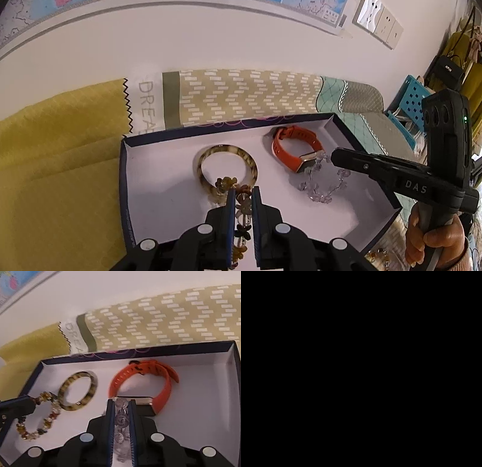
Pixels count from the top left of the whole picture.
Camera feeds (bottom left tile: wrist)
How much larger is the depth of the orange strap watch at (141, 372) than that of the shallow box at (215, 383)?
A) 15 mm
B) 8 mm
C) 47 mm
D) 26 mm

C

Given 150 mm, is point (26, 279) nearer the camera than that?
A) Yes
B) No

B

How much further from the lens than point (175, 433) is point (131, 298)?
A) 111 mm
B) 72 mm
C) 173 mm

A

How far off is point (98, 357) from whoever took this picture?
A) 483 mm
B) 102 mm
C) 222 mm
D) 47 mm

C

